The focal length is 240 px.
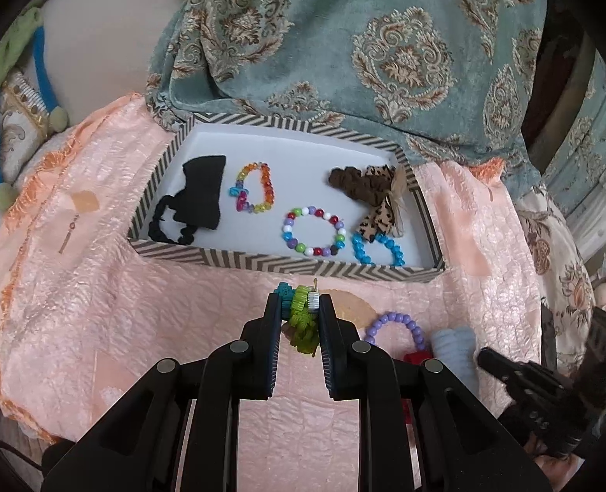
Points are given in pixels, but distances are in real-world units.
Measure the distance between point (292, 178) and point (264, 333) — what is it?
0.242 m

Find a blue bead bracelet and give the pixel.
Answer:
(377,250)

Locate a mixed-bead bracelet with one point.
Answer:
(315, 236)

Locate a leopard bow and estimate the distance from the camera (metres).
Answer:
(379,197), 0.280 metres

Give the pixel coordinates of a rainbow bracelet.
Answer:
(254, 187)

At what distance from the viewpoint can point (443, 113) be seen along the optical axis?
1.208 ft

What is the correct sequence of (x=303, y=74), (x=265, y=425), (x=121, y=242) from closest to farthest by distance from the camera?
(x=265, y=425) → (x=121, y=242) → (x=303, y=74)

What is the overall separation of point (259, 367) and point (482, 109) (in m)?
0.598

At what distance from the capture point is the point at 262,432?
0.480 feet

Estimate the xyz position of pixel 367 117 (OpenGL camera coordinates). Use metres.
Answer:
(0.117, 0.232, -0.380)

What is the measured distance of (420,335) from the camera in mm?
214

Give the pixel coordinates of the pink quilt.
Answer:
(145, 321)

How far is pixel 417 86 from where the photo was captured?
0.341 meters

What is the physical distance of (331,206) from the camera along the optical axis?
0.286 metres

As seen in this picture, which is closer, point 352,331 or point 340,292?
point 352,331

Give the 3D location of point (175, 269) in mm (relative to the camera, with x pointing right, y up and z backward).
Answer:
(-122, -22, -207)

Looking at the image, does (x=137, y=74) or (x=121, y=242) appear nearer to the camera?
(x=121, y=242)

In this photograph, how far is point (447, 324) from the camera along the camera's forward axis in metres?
0.230

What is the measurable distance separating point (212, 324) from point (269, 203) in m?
0.147

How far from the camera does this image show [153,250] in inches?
7.56

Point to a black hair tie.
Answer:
(194, 203)

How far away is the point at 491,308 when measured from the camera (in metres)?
0.250

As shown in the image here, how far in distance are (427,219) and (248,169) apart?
0.235 m
